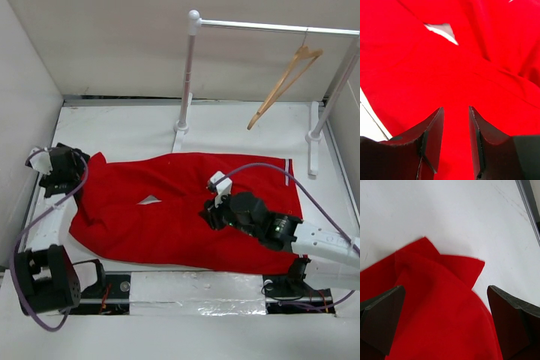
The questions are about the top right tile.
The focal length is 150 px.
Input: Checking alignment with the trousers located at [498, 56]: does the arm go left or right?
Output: right
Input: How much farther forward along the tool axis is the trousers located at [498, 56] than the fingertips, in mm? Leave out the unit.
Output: 164
